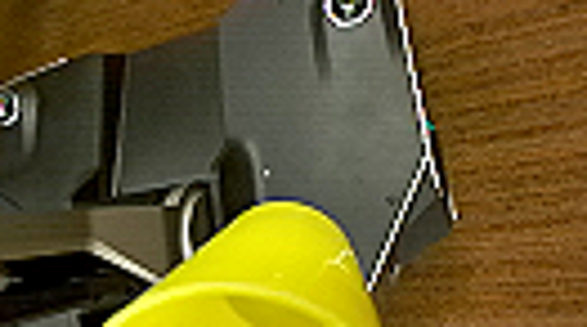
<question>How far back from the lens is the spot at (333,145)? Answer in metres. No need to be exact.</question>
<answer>Close to 0.45 metres.</answer>
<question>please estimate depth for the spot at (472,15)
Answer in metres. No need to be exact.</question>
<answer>It's roughly 0.59 metres from the lens.</answer>
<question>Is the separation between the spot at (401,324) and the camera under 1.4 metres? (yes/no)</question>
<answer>yes</answer>
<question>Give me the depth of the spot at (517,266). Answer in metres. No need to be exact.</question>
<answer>Estimated at 0.57 metres.</answer>
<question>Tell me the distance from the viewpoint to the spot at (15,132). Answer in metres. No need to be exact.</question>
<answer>Close to 0.62 metres.</answer>
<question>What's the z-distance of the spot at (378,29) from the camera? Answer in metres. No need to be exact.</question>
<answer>I'd say 0.46 metres.</answer>
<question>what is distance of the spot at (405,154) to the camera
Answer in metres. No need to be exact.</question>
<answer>It's 0.42 metres away.</answer>
